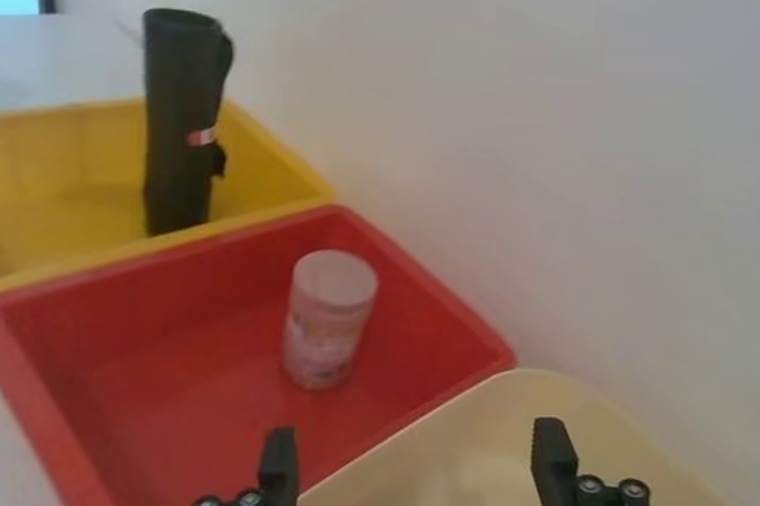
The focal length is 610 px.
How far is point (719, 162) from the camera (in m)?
0.32
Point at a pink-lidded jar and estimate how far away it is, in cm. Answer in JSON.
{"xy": [336, 285], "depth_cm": 35.0}
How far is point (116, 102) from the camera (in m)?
0.47
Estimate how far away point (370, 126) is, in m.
0.49
